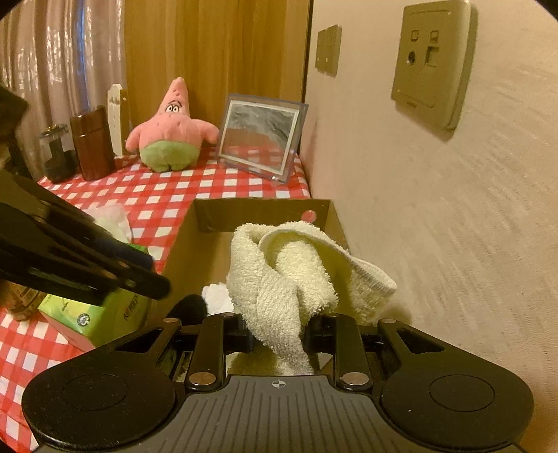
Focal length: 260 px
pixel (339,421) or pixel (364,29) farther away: Pixel (364,29).
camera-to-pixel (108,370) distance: 5.0 cm.
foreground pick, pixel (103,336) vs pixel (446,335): Pixel (446,335).
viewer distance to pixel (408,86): 14.4 cm.
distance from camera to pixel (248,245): 10.8 cm.
